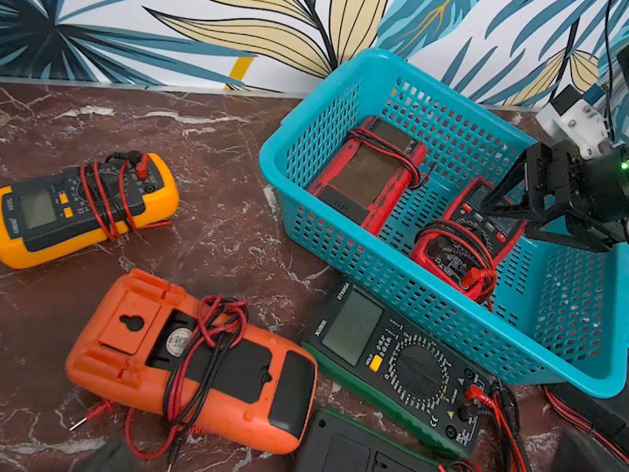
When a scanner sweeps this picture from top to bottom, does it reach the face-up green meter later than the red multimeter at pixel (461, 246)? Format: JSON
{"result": "yes"}

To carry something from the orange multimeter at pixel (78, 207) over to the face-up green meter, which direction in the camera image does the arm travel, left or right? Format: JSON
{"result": "right"}

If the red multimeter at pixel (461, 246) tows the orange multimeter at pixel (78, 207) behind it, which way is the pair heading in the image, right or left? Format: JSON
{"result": "right"}

